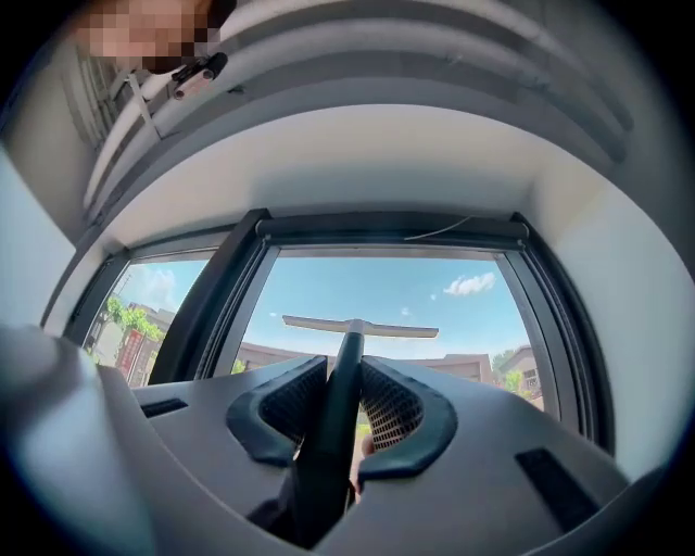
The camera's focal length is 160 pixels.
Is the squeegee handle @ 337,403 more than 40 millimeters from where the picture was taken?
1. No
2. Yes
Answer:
2.
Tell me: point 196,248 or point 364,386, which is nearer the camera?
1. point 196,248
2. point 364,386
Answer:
2.
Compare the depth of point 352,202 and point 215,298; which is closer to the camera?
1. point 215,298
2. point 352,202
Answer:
1.
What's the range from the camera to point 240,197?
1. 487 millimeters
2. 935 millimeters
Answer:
1.
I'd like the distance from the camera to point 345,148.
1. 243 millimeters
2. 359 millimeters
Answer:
2.
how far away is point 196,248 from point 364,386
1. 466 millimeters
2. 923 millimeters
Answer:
2.
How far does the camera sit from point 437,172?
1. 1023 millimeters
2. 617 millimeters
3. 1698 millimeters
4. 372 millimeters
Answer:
4.
